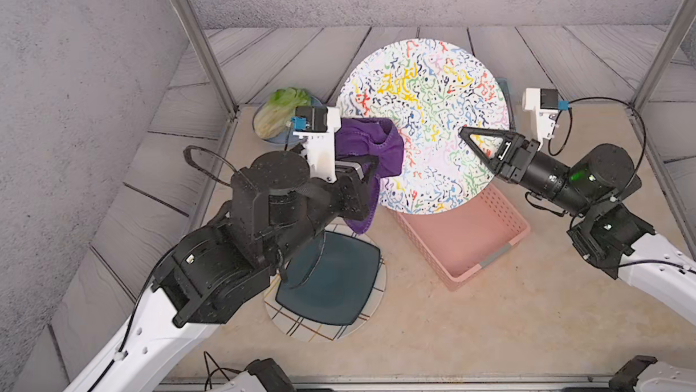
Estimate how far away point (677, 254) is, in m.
0.518
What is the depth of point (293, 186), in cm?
40.7
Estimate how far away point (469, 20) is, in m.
1.064
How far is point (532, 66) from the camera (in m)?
1.177
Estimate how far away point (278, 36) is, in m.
1.105
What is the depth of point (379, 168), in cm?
60.6
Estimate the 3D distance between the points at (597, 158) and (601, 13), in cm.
66.4
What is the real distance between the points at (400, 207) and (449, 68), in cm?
21.3
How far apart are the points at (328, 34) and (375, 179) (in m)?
0.608
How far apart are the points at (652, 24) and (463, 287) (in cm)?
79.5
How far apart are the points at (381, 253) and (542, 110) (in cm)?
50.2
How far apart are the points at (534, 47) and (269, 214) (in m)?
0.903
